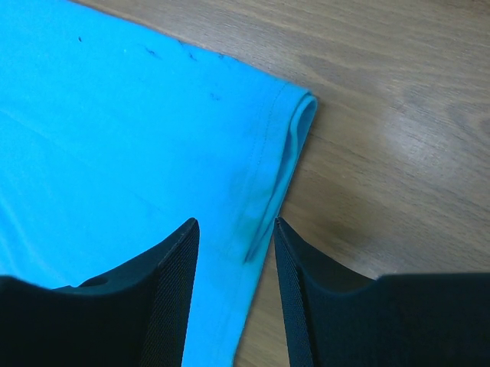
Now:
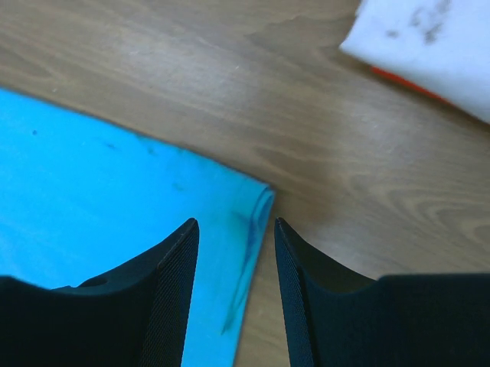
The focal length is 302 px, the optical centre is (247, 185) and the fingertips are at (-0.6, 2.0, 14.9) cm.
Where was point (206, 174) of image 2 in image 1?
[245, 82]
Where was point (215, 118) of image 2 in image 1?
[261, 24]
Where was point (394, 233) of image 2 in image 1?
[451, 156]
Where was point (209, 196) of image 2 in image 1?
[245, 106]
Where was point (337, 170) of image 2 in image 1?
[389, 80]
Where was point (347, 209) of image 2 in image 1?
[398, 126]
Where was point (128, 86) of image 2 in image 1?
out of view
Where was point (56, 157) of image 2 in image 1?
[97, 66]
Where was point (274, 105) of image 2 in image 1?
[325, 6]
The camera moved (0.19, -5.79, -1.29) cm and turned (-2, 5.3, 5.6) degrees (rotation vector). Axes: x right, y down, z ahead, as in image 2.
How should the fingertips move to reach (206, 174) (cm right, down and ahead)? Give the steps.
In image 1: (245, 82)
Lens distortion: small
Without the rotation = (245, 82) rotated by (2, -5.3, -5.6) degrees = (206, 71)
Disparity in y = 71 - 174 = -103 px
Pixels from centre = 71 - 185 = -114 px
Depth = (focal length · move down - pixels from centre · move ahead) / disparity = (302 · (-5.79) - (-114) · (-1.29)) / (-103) = (-1748.58 - 147.06) / (-103) = -1895.64 / (-103) = 18.4 cm
Right of the camera = (x - centre x) · depth / focal length = (206 - 247) · 18.4 / 302 = -2.5 cm
Down from the camera = (y - centre y) · depth / focal length = (174 - 185) · 18.4 / 302 = -0.7 cm
Offset = (right, down, depth) - fingertips = (-2.5, -0.7, 18.4) - (-0.6, 2.0, 14.9) = (-1.9, -2.7, 3.5) cm
Between the fingers? no
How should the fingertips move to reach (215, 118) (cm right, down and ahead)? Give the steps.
In image 1: (261, 24)
Lens distortion: small
Without the rotation = (261, 24) rotated by (2, -5.3, -5.6) degrees = (216, 11)
Disparity in y = 11 - 118 = -107 px
Pixels from centre = 11 - 185 = -174 px
Depth = (focal length · move down - pixels from centre · move ahead) / disparity = (302 · (-5.79) - (-174) · (-1.29)) / (-107) = (-1748.58 - 224.46) / (-107) = -1973.04 / (-107) = 18.4 cm
Right of the camera = (x - centre x) · depth / focal length = (215 - 247) · 18.4 / 302 = -1.9 cm
Down from the camera = (y - centre y) · depth / focal length = (118 - 185) · 18.4 / 302 = -4.1 cm
Offset = (right, down, depth) - fingertips = (-1.9, -4.1, 18.4) - (-0.6, 2.0, 14.9) = (-1.3, -6.1, 3.5) cm
Between the fingers? no
